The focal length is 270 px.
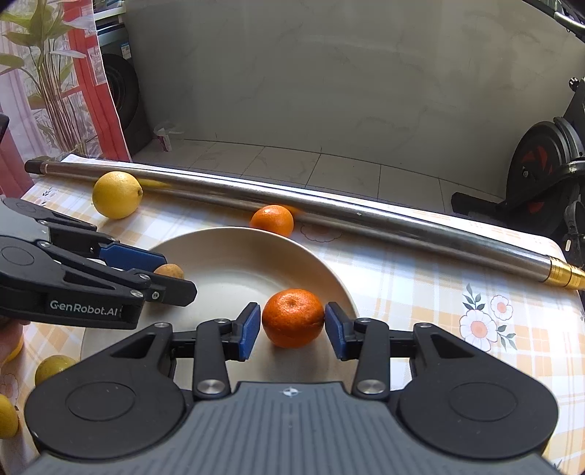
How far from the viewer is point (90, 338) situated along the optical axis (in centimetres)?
15.1

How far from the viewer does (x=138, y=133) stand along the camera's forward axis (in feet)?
4.41

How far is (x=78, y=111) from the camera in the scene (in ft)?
1.99

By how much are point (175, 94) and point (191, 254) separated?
4.718ft

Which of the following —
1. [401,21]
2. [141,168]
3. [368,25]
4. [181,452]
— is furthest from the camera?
[368,25]

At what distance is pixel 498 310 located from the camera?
0.598 ft

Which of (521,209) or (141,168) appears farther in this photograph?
(521,209)

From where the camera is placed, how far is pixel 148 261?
0.19 meters

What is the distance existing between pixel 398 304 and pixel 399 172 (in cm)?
113.2

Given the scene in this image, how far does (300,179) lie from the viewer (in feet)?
3.79

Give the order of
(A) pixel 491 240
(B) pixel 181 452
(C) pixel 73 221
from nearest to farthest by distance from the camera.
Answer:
(B) pixel 181 452
(C) pixel 73 221
(A) pixel 491 240

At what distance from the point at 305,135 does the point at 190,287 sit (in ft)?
3.94

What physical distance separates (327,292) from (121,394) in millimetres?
149

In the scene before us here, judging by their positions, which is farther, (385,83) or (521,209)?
(385,83)

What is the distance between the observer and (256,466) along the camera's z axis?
0.112ft

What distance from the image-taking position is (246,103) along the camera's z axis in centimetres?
120.7

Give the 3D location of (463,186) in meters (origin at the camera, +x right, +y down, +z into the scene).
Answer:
(0.835, -0.267, 1.109)

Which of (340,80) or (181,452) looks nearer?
(181,452)

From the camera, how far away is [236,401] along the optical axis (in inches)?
2.03

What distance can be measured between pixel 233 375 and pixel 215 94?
1383 millimetres

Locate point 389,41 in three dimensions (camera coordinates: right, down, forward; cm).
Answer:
(38.7, -78.0, 80.0)

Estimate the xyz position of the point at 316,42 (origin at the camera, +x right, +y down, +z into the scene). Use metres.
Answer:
(0.105, -0.815, 0.899)

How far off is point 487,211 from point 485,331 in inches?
41.49
